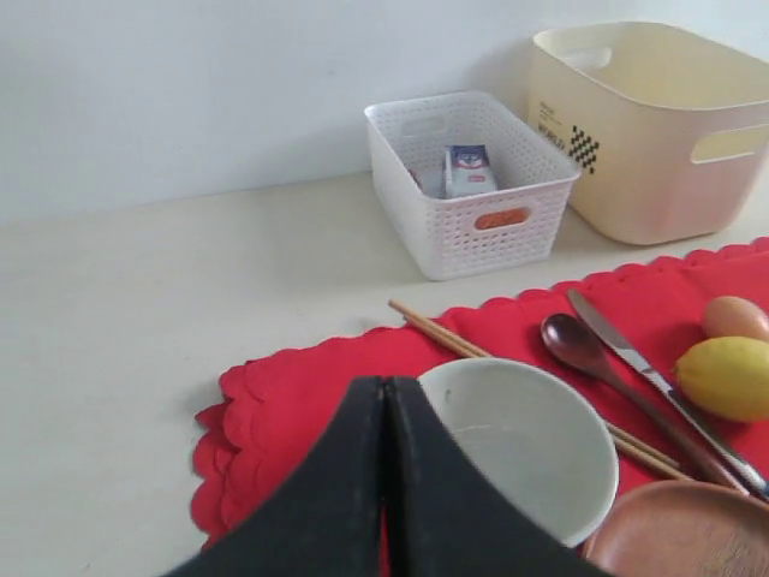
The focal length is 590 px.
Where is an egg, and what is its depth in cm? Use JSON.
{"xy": [729, 315], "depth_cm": 44.2}
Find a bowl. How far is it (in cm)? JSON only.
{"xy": [541, 444], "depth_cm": 37.7}
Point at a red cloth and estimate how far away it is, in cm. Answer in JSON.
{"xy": [284, 396], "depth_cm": 42.3}
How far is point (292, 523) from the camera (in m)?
0.068
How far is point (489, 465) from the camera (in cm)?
38.2
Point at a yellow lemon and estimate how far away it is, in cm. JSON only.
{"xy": [722, 373], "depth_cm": 38.7}
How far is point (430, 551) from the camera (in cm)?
6.2
